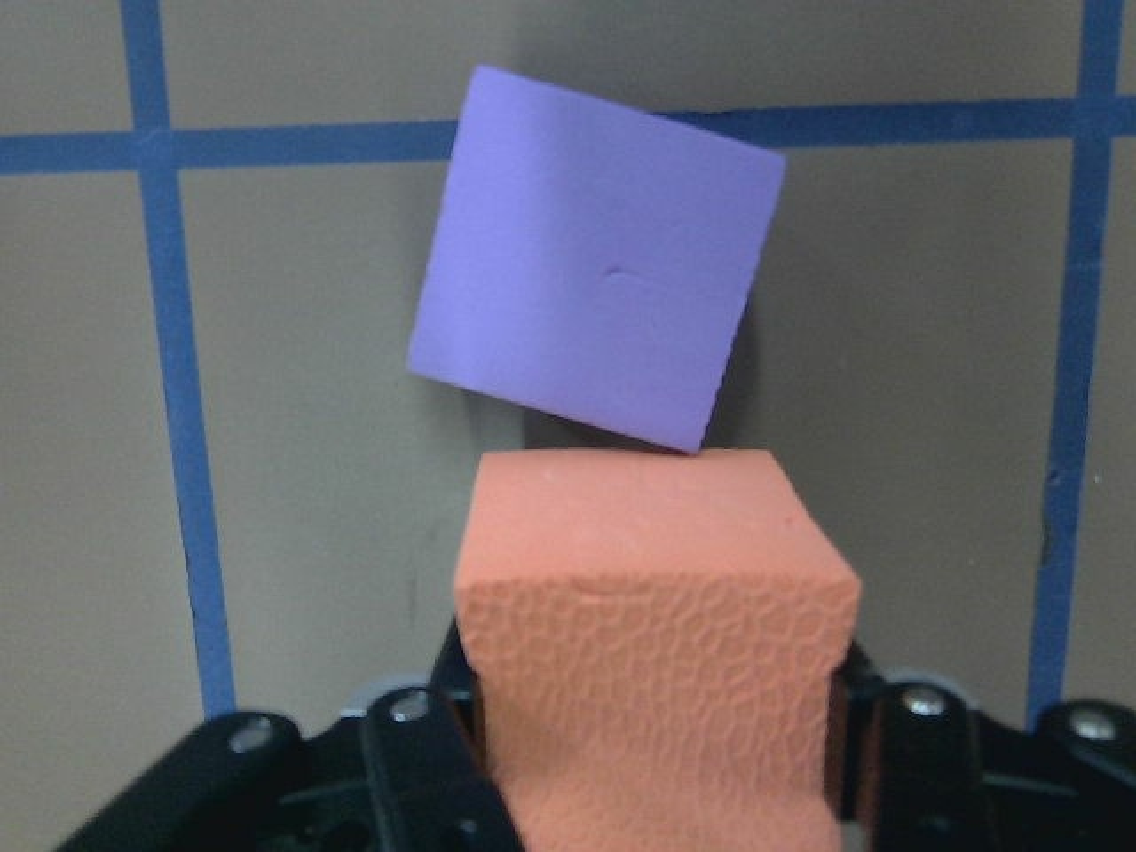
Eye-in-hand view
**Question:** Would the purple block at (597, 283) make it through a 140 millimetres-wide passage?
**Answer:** yes

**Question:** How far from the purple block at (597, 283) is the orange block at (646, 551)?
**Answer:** 55 millimetres

